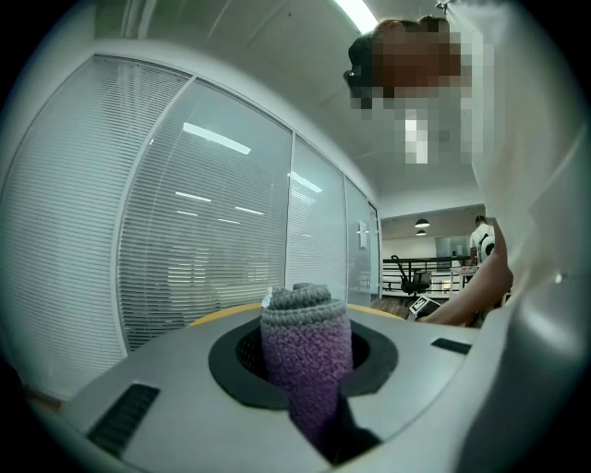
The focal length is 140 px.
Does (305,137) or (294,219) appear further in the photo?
(305,137)

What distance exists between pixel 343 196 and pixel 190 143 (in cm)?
189.0

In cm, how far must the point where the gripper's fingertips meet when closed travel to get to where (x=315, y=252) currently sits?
130.5

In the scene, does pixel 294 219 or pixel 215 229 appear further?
pixel 294 219

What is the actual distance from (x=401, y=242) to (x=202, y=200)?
5812 mm

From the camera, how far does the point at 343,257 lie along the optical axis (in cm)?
182.5

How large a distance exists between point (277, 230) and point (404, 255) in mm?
5193

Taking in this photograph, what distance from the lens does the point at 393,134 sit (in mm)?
2232

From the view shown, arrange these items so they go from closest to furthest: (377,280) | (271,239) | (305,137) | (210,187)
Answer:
(210,187), (271,239), (305,137), (377,280)

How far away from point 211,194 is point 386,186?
4.270 meters

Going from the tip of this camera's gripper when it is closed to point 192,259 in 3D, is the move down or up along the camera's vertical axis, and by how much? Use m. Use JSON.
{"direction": "down", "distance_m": 0.084}

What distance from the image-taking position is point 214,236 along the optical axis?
770mm

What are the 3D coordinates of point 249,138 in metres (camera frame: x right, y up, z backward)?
(-0.389, 0.791, -0.975)

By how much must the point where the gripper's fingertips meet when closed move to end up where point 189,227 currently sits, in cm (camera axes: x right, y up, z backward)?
(-61.5, 9.3, -56.3)

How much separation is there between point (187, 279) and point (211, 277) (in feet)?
0.436

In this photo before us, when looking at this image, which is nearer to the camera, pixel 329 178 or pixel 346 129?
pixel 329 178

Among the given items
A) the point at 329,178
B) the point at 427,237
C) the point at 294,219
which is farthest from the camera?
the point at 427,237

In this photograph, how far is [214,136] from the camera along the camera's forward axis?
774 millimetres

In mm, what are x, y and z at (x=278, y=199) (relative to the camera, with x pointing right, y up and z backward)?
(-159, 299, -1140)

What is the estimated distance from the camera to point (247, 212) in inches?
36.85

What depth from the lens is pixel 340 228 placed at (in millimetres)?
1818

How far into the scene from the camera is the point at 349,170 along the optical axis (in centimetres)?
229.9

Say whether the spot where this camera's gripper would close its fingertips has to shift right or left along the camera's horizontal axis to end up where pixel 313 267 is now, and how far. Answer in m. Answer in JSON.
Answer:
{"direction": "right", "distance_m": 0.152}

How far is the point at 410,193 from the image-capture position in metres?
3.025

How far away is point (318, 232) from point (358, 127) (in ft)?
8.347

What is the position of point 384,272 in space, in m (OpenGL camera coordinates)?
(2.464, -1.059, -3.498)

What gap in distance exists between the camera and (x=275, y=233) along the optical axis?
43.13 inches
